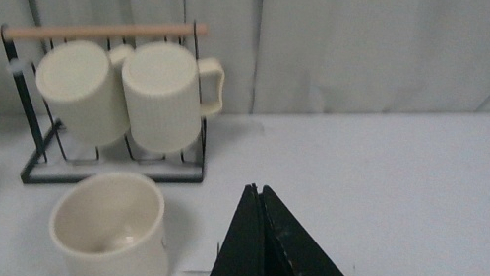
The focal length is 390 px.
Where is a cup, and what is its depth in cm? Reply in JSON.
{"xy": [107, 223], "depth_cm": 38.5}
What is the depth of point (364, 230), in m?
0.409
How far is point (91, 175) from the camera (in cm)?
48.2
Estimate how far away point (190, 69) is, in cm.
38.7
